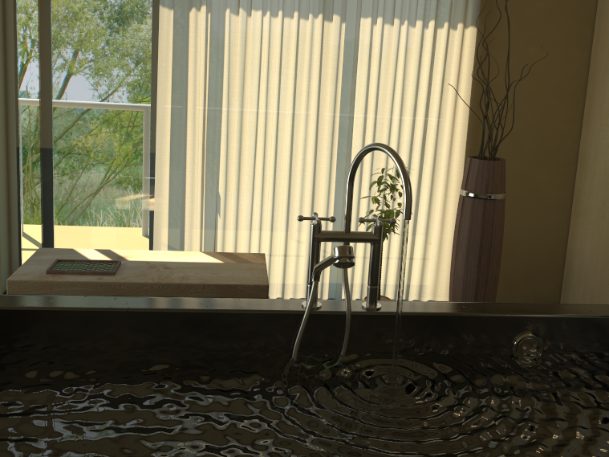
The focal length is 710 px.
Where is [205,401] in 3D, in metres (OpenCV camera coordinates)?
(-0.22, 0.39, 1.62)

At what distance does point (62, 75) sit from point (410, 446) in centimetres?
321

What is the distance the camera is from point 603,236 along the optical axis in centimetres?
386

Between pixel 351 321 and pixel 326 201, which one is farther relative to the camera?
pixel 326 201

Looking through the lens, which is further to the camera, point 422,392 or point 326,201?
point 326,201

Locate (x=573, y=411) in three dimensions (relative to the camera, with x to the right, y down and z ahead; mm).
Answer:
(623, 423, 1657)

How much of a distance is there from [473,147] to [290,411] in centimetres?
283

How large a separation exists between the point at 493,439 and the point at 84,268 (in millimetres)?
2240

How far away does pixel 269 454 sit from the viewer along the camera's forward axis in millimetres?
1421

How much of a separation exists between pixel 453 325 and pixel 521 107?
2.49 meters

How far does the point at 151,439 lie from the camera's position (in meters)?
1.46

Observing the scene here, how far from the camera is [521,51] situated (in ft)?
13.1

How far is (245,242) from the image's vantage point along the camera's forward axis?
4084mm

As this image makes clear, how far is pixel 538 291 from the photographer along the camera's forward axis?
4.35 m

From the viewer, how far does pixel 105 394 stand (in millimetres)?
1630

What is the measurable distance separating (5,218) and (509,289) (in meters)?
2.98

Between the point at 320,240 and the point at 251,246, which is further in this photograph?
the point at 251,246

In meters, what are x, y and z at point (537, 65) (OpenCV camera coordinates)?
(1.34, -0.93, 4.01)

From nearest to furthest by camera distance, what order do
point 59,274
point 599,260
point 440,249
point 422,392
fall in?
point 422,392 → point 59,274 → point 599,260 → point 440,249

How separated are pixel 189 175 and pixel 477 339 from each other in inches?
93.2

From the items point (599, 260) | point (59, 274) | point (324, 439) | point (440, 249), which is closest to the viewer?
point (324, 439)

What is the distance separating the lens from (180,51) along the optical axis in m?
3.78

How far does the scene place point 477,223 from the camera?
3.37 meters
